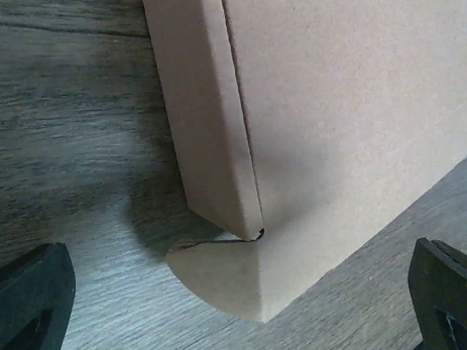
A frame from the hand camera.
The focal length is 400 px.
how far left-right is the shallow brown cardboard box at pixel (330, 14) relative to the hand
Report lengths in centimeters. 2.5 cm to the right
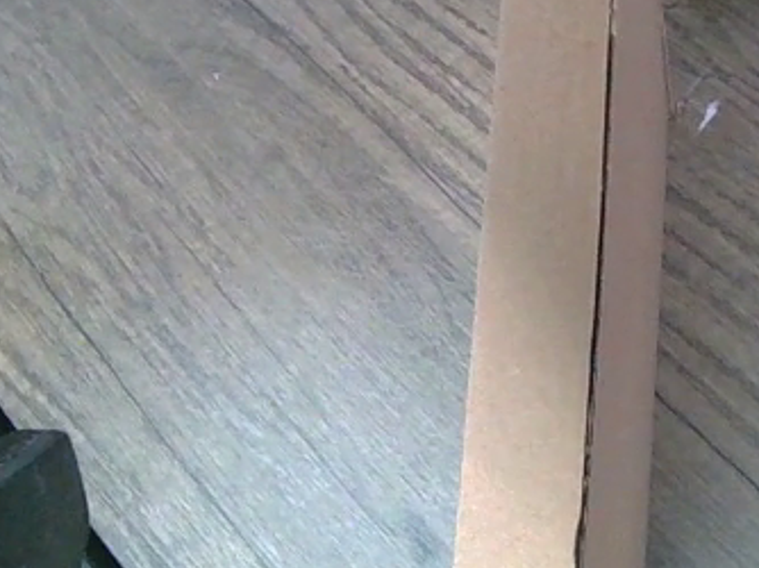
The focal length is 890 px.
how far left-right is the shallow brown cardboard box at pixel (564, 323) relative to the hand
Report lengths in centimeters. 1.5 cm to the right
